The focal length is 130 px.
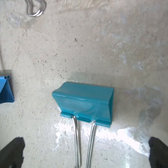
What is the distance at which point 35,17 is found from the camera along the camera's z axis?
0.461 feet

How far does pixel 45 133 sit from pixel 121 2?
0.15 meters

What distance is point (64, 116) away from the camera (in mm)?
134

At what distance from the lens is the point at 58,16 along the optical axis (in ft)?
0.43

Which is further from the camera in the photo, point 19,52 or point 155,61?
point 19,52

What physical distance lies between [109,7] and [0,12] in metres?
0.14

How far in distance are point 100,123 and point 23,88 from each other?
0.10 metres

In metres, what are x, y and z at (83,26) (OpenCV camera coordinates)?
(0.000, -0.052, 0.123)

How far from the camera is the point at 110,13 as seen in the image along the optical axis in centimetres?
11.2

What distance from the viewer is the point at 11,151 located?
8.6 cm

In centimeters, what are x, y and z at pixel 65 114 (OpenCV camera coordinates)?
(-1.8, 2.7, 13.3)

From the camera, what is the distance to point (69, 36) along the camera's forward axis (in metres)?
0.13

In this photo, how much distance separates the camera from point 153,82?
0.11 m

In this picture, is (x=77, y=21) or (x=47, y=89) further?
(x=47, y=89)

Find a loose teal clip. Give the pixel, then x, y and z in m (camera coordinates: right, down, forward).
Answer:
(83, 101), at (0.000, 0.013, 0.110)

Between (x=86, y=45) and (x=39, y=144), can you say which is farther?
(x=39, y=144)

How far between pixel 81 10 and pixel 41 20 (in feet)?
0.16

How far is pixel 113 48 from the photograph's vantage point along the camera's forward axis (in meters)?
0.12
